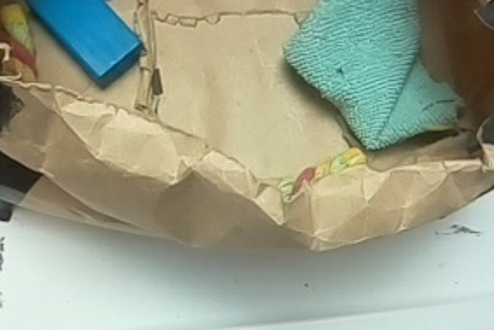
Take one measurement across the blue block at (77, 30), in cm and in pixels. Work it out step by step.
True size: about 3.1 cm
Endpoints: (62, 45), (106, 4)
Apparent size = sqrt((106 - 62)^2 + (45 - 4)^2) = 60 px
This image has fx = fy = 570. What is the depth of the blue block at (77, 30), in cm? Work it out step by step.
Distance from the camera = focal length * true size / apparent size = 570 * 3.1 / 60 = 29.4 cm
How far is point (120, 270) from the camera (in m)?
0.300
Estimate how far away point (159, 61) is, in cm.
30.3
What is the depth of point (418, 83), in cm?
28.0
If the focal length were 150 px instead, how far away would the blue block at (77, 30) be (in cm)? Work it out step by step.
Distance from the camera = focal length * true size / apparent size = 150 * 3.1 / 60 = 7.8 cm
